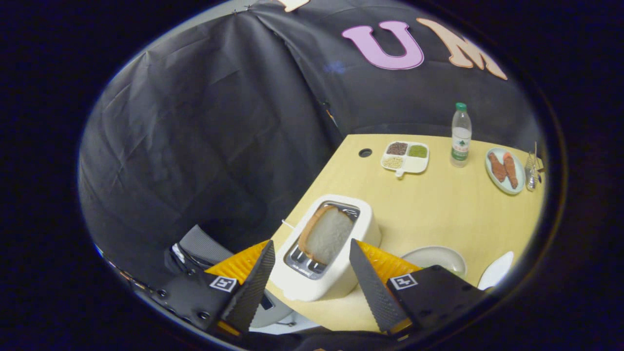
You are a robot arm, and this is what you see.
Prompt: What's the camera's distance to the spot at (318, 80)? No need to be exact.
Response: The distance from the camera to the spot at (318, 80) is 27 in.

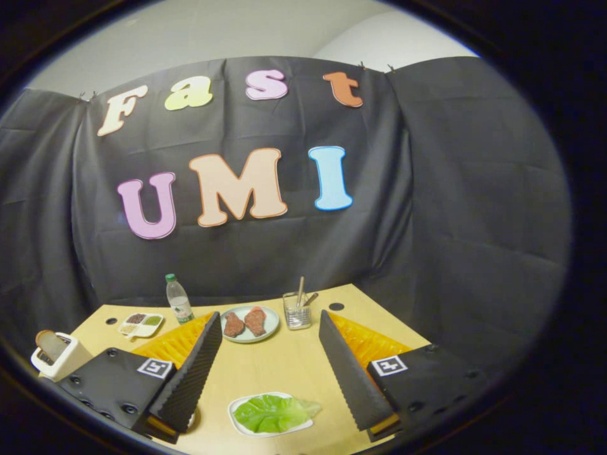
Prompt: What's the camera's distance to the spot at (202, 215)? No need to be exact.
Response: The distance from the camera to the spot at (202, 215) is 31 in.

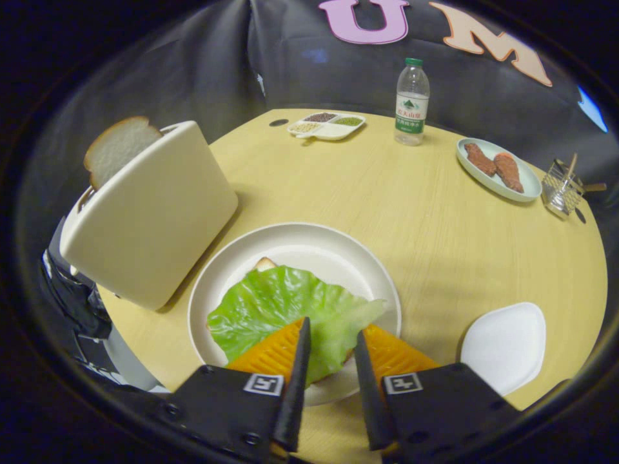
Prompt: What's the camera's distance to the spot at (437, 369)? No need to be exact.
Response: The distance from the camera to the spot at (437, 369) is 2 in.

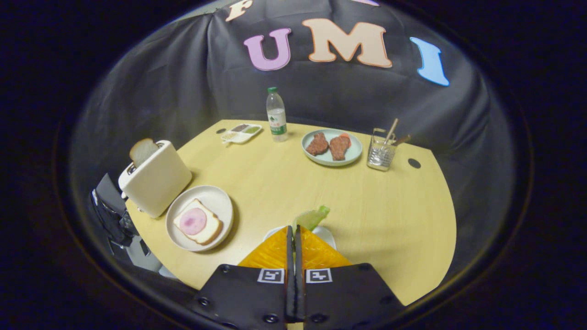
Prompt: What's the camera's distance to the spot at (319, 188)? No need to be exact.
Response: The distance from the camera to the spot at (319, 188) is 15 in.

